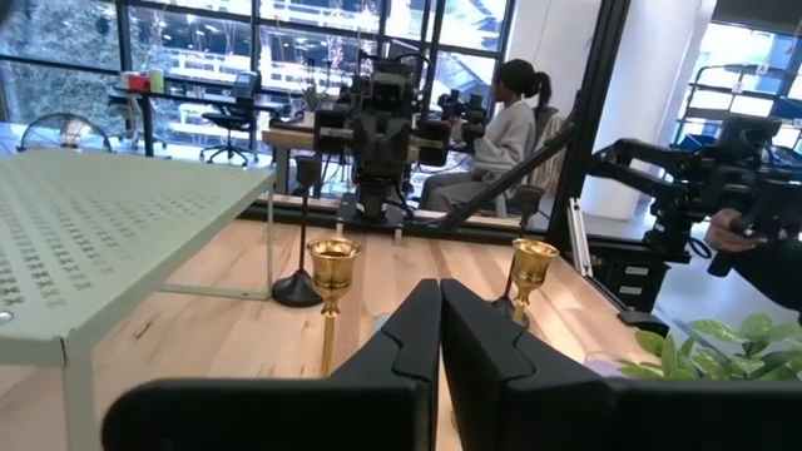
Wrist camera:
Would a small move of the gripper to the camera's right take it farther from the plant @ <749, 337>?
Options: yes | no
no

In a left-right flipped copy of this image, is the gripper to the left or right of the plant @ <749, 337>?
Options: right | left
right

